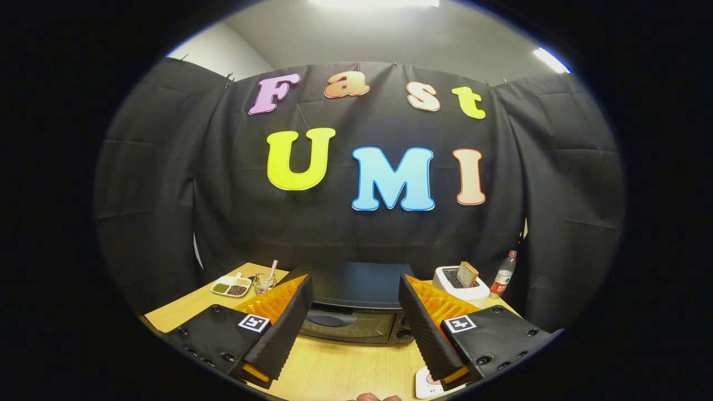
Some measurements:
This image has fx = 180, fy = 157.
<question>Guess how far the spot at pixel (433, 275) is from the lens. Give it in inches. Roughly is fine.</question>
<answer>28 inches.</answer>
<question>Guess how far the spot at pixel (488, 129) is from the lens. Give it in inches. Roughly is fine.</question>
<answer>27 inches.</answer>
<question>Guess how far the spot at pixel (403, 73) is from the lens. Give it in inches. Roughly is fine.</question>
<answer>26 inches.</answer>
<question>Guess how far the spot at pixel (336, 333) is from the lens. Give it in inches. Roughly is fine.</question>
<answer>12 inches.</answer>
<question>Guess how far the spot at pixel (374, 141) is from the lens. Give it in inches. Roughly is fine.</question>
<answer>27 inches.</answer>
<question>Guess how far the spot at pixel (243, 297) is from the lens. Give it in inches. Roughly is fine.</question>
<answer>17 inches.</answer>
